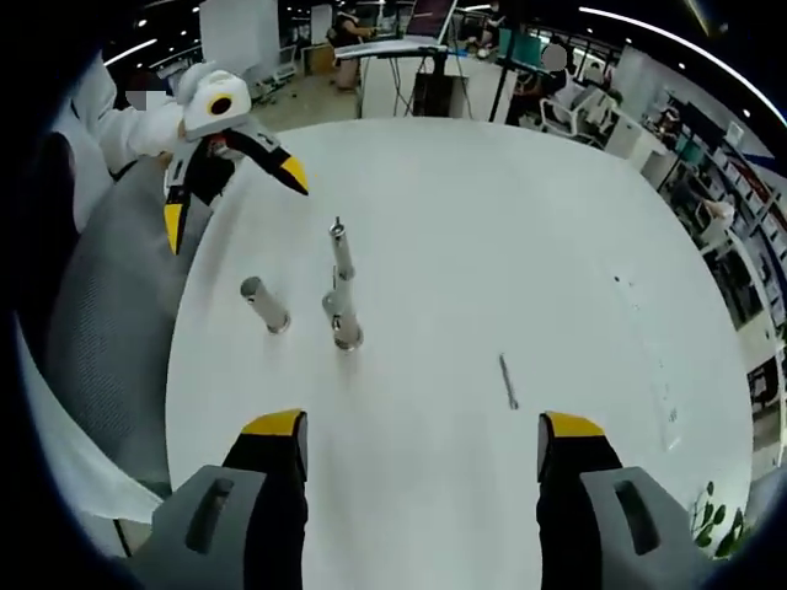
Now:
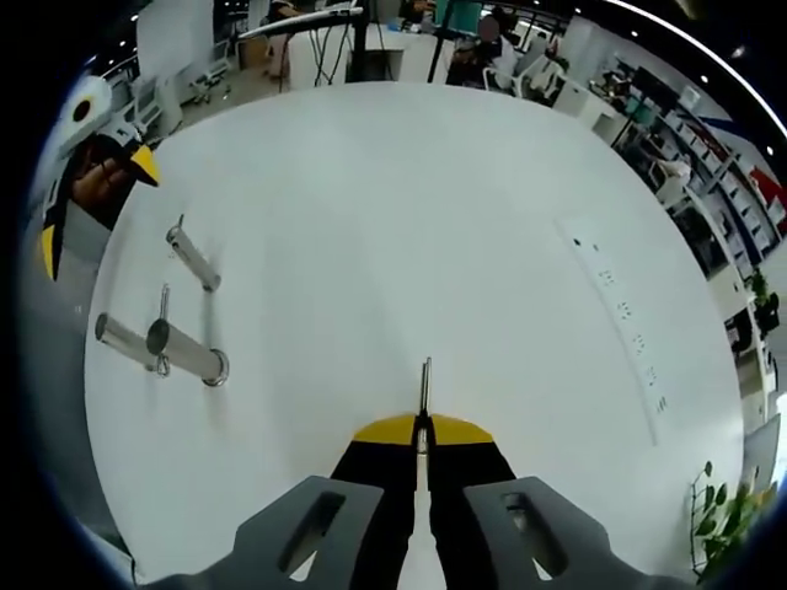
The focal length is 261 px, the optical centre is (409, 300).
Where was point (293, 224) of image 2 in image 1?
[414, 240]
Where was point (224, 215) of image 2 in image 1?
[349, 221]
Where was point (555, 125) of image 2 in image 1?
[609, 172]
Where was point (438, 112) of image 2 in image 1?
[515, 157]
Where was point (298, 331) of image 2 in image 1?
[422, 318]
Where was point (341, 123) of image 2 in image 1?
[438, 158]
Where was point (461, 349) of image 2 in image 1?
[533, 346]
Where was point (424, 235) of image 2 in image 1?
[511, 263]
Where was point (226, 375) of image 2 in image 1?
[360, 343]
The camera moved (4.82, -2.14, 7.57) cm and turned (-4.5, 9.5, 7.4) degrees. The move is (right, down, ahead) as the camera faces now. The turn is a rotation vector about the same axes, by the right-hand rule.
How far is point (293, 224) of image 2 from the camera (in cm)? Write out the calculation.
In image 1: (414, 240)
Lens distortion: too large to triangulate
Depth by eye ~ 20.1 cm
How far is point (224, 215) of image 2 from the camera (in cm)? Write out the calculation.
In image 1: (349, 221)
Lens distortion: too large to triangulate
Depth by eye ~ 19.6 cm
